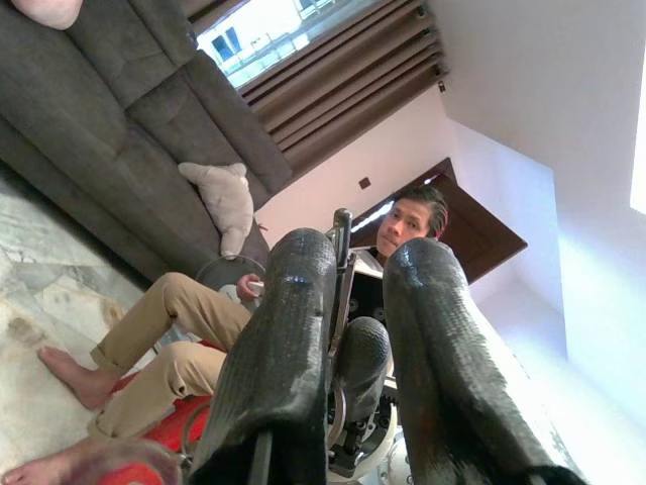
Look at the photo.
(1) If you measured from the camera, would the surface at 186,285 or the surface at 436,273 be closer? Answer in a sentence.
Solution: It looks like the surface at 436,273 is nearer.
(2) Estimate the extra distance from the camera to the surface at 160,315 compared with the surface at 424,269. Answer in cm. Tell me briefly.
Solution: by 103.0cm
(3) Would the surface at 35,412 be more than 60cm from the camera in this shot? Yes or no?
Solution: Yes
(4) Camera distance of the surface at 400,212 in cm? Answer in a sentence.
Solution: It's about 109.6cm away.
(5) Along the viewing direction, how far away is the surface at 40,464 in cm? Tell me briefly.
Solution: Approximately 90.9cm.
